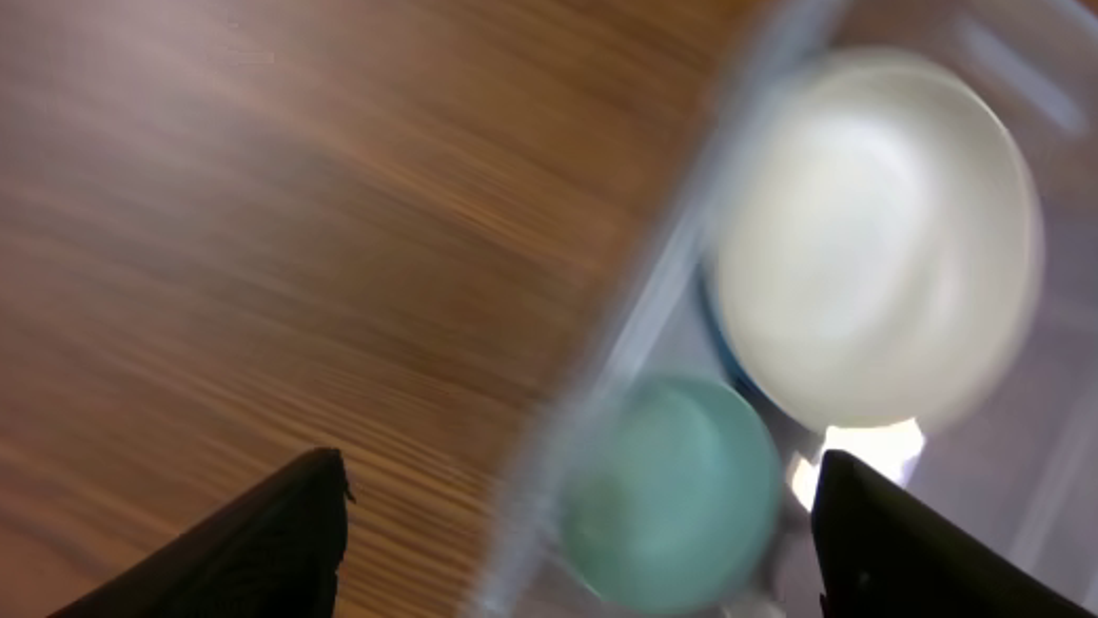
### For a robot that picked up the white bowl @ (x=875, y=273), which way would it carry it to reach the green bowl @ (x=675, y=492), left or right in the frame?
left

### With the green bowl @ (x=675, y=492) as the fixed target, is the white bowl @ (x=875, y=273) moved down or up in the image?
down

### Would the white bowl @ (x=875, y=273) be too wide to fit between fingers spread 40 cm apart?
no

